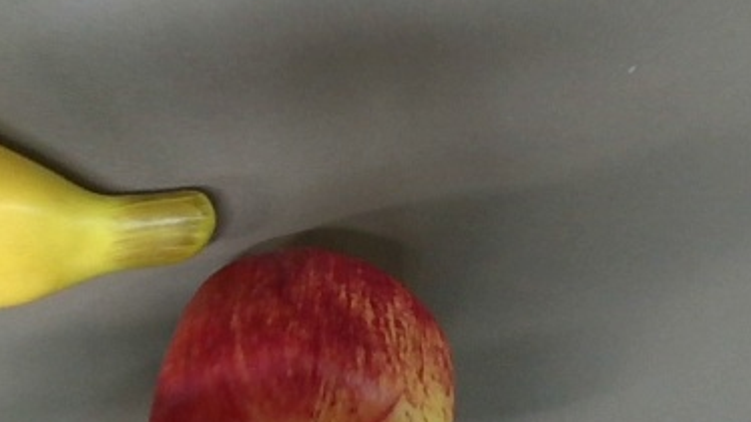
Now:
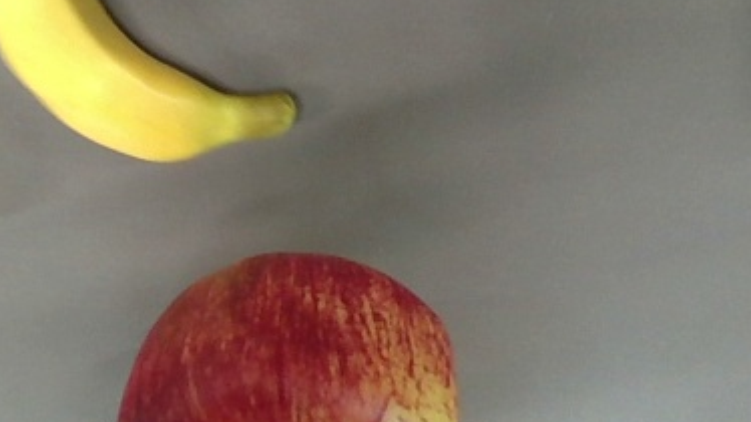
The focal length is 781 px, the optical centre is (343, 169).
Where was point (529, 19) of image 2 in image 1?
[603, 68]
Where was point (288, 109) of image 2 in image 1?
[202, 219]
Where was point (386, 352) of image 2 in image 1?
moved
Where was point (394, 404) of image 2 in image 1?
moved
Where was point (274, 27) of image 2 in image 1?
[179, 82]
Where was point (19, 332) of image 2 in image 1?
out of view
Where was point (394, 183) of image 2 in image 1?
hidden
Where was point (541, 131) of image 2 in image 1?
[621, 252]
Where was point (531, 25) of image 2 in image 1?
[606, 78]
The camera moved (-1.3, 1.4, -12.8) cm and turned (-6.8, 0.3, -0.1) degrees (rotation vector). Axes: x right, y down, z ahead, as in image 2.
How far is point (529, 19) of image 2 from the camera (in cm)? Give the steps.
Same point in image 1: (603, 68)
Lens distortion: small
Without the rotation = (603, 68) rotated by (6.8, -0.3, 0.1) degrees = (605, -27)
Shift in x = 605 - 529 = 76 px
Pixels from centre = 605 - 343 = 262 px
Depth = (focal length · move right - pixels from centre · move ahead) / shift = (781 · (-1.3) - 262 · (-12.8)) / 76 = (-1015.3 - (-3353.6)) / 76 = 2338.3 / 76 = 30.8 cm
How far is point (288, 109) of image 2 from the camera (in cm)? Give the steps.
Same point in image 1: (202, 219)
Lens distortion: small
Without the rotation = (202, 219) rotated by (6.8, -0.3, 0.1) degrees = (198, 126)
Shift in x = 198 - 288 = -90 px
Pixels from centre = 198 - 343 = -145 px
Depth = (focal length · move right - pixels from centre · move ahead) / shift = (781 · (-1.3) - (-145) · (-12.8)) / (-90) = (-1015.3 - 1856) / (-90) = -2871.3 / (-90) = 31.9 cm
